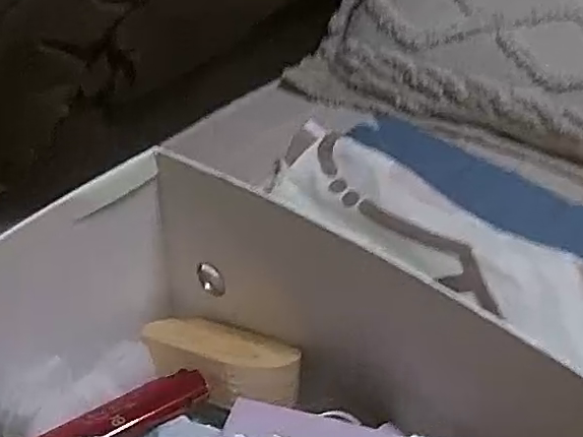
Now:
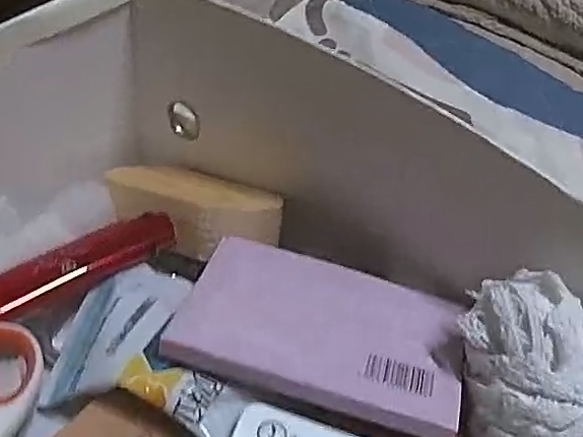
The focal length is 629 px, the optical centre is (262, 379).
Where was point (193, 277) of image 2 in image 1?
[221, 427]
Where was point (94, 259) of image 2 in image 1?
[139, 414]
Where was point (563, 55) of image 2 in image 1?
[562, 163]
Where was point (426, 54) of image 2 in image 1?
[429, 186]
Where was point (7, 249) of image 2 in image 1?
[63, 404]
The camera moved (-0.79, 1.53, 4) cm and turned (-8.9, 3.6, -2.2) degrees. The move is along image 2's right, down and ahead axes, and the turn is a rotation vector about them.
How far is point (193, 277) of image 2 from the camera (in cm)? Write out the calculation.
Match in image 1: (221, 427)
Lens distortion: small
Without the rotation = (221, 427) rotated by (8.9, -3.6, 2.2) degrees = (181, 327)
Disparity in y = 327 - 277 = 50 px
Pixels from centre = 327 - 379 = -52 px
Depth = (focal length · move down - pixels from centre · move ahead) / disparity = (629 · 1.53 - (-52) · 4) / 50 = (962.37 - (-208)) / 50 = 1170.37 / 50 = 23.4 cm
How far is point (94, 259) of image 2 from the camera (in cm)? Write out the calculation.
Match in image 1: (139, 414)
Lens distortion: too large to triangulate
Depth ≈ 22.2 cm
